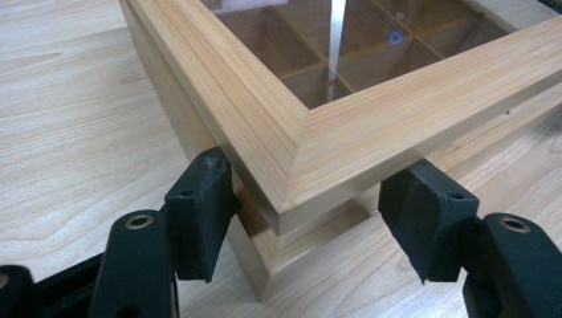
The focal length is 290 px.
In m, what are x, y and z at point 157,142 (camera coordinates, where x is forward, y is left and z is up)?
(0.203, 0.088, 0.012)

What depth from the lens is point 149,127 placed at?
8.26 inches

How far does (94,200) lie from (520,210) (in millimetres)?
287

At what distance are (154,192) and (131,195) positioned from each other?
0.013 meters

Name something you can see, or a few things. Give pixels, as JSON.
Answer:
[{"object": "lid", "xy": [318, 142]}]

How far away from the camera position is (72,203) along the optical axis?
0.571 ft

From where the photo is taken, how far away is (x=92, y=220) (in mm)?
170

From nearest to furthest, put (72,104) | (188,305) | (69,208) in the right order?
(188,305), (69,208), (72,104)

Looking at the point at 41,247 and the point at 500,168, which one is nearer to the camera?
the point at 41,247

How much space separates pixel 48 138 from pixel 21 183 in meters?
0.035

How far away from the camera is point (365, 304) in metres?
0.160

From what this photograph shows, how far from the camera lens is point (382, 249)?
0.583 feet

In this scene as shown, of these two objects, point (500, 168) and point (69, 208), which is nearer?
point (69, 208)

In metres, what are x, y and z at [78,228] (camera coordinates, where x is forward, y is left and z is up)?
(0.167, 0.118, -0.040)

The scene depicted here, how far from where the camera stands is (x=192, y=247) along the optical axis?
0.245 feet

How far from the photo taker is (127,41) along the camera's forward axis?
0.850 feet

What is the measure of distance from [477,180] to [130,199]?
0.799 ft

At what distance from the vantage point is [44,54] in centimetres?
23.9
